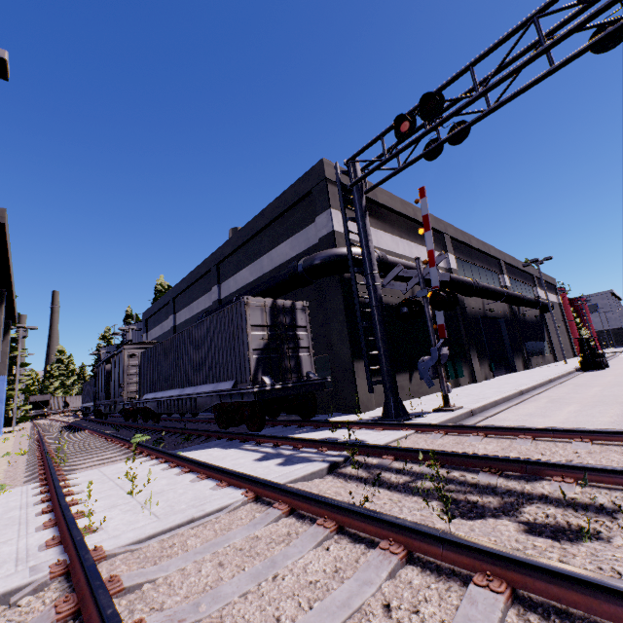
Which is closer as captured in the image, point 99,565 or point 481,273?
point 99,565

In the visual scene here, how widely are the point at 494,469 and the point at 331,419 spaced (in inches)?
288

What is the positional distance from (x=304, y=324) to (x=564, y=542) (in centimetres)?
850

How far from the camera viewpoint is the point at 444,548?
8.16 ft

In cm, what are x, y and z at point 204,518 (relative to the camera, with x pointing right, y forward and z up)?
(-135, 394, -262)

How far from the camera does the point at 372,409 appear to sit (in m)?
12.1

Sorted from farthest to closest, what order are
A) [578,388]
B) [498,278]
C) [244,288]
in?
[498,278] > [244,288] > [578,388]

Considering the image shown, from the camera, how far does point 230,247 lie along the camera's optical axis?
20031mm

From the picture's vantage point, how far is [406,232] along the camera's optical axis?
17984 mm

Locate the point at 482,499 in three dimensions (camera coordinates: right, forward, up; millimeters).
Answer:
(2059, 3754, -2270)

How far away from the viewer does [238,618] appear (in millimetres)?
2195

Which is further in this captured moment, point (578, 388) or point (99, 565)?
point (578, 388)

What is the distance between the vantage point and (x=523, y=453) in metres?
5.09

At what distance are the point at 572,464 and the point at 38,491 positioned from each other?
353 inches

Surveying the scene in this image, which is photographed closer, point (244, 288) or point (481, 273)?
point (244, 288)

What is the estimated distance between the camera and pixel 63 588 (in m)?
2.77

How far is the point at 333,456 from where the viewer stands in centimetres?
591

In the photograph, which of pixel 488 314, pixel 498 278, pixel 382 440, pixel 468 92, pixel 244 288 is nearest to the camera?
pixel 382 440

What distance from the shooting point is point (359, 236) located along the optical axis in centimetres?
1056

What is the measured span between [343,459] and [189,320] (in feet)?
73.6

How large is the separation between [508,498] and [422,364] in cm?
667

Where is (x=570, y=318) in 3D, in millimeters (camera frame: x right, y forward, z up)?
(46091, 55344, -1297)

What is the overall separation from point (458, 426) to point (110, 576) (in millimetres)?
6370
